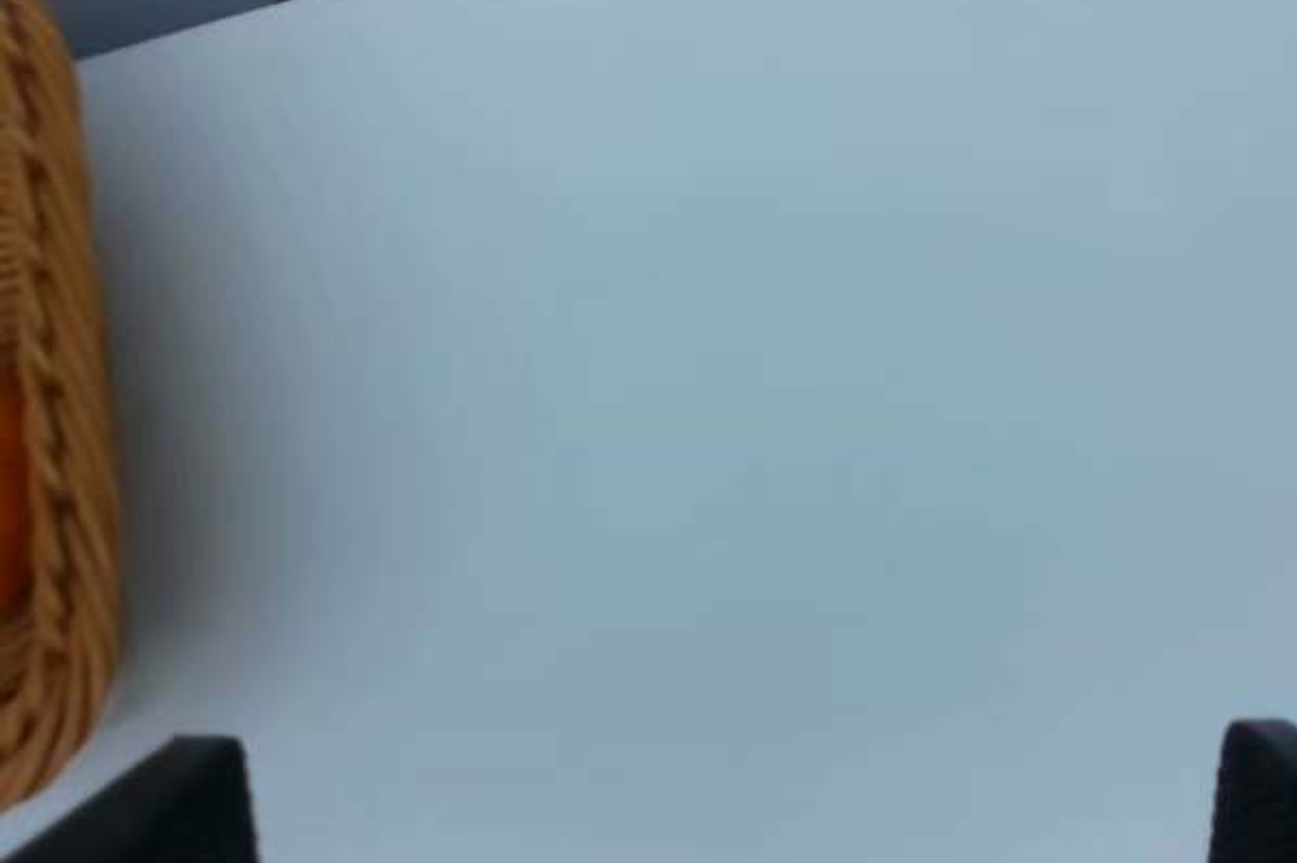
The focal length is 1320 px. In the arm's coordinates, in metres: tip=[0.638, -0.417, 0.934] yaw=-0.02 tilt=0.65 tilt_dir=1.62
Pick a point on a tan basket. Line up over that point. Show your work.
Tan basket: pixel (57, 436)
Spot straight below the gripper: (725, 789)
Error right in the picture: about -0.142 m
Error up in the picture: about 0.074 m
Picture right, in the arm's axes = (cos(yaw), sin(yaw)) = (cos(-0.02), sin(-0.02)) = (1.000, -0.020)
Picture up, in the arm's axes = (-sin(yaw), cos(yaw)) = (0.020, 1.000)
Move = error right * picture right + error up * picture up = -0.142 * (1.000, -0.020) + 0.074 * (0.020, 1.000) = (-0.141, 0.077) m
New position = tip + move = (0.638, -0.417) + (-0.141, 0.077) = (0.497, -0.340) m
Length of the move = sqrt((-0.141)^2 + 0.077^2) = 0.161 m
Lined up before the move (within 0.02 m)? 0.161 >= 0.02, so no
